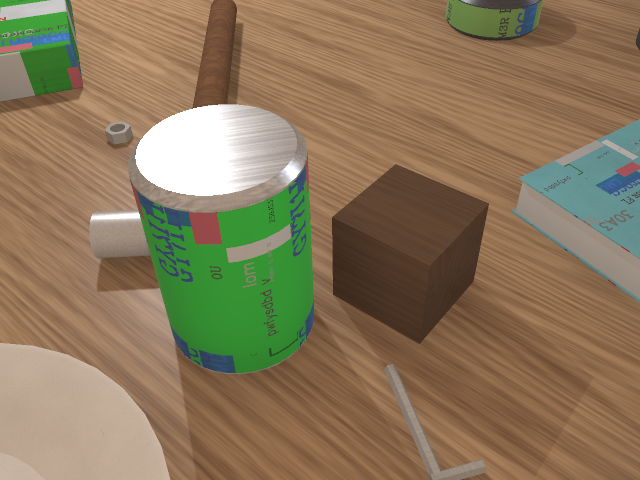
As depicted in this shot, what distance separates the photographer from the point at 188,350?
1.010 feet

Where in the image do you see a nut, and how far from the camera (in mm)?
(118, 132), 460 mm

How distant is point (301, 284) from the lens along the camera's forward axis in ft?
0.96

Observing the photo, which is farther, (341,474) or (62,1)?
(62,1)

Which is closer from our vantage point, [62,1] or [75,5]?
[62,1]

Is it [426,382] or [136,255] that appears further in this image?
[136,255]

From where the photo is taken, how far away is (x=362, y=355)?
0.32m

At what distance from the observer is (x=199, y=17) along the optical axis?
0.62 metres

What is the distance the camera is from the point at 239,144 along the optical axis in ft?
0.86

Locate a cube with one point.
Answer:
[407,250]

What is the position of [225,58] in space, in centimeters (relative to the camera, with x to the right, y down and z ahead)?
(-7.6, -14.5, 51.3)

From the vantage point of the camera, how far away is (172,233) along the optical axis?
9.89 inches

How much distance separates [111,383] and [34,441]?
4.1cm

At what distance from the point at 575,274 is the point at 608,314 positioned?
3.1 centimetres

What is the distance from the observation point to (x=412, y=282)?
0.30 m

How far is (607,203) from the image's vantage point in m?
0.36

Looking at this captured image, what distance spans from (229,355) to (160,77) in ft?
1.05

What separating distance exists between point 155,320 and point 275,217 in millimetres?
122

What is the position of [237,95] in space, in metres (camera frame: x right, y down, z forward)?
(-0.066, -0.115, 0.512)
